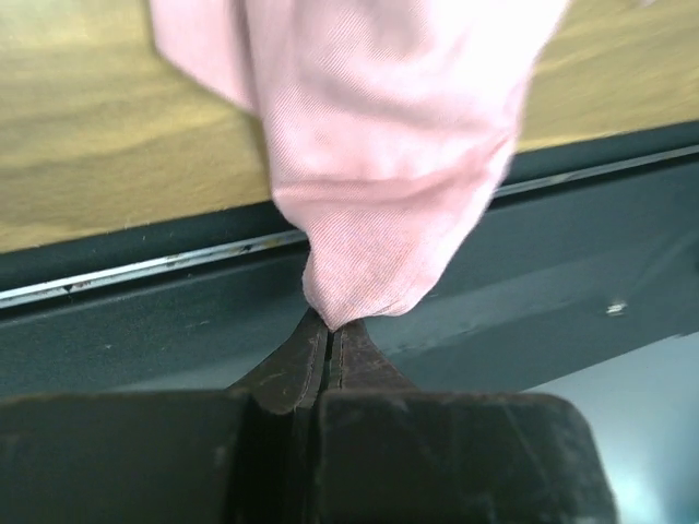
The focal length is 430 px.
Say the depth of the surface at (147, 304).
14.8 centimeters
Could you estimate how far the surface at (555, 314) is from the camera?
22.9 centimeters
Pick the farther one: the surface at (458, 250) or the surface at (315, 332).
the surface at (458, 250)
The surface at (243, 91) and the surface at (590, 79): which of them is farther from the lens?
the surface at (590, 79)
